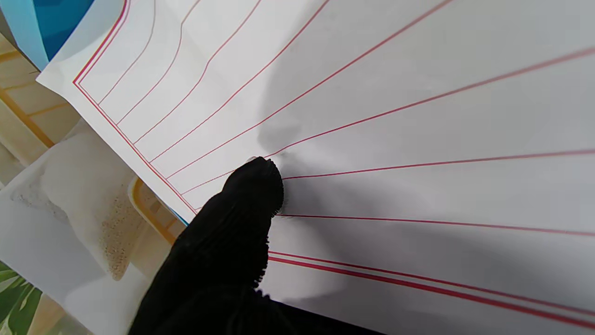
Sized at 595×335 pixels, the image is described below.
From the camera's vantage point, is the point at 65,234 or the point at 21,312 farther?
the point at 65,234

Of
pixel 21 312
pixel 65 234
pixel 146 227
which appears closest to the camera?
pixel 21 312

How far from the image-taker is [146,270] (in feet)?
1.342

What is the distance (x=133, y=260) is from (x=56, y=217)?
0.400ft

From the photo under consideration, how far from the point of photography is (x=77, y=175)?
1.307 ft

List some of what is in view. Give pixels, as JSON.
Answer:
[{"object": "paper", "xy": [395, 117]}]

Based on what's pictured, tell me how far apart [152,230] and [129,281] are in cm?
8.4

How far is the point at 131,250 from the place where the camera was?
40.7 cm

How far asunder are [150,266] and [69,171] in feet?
0.641

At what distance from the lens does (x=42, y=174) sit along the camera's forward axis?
1.219 feet

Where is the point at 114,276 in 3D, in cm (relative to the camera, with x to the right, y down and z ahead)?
(-26.5, 14.8, 37.9)

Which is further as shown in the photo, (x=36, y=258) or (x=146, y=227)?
(x=146, y=227)

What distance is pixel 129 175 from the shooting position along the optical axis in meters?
0.446

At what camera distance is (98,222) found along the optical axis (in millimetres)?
393

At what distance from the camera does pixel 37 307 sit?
0.315 m

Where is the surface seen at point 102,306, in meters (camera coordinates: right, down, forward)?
(-0.268, 0.182, 0.357)

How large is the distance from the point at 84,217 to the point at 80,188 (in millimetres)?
48

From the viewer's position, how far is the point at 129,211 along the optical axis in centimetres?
42.5
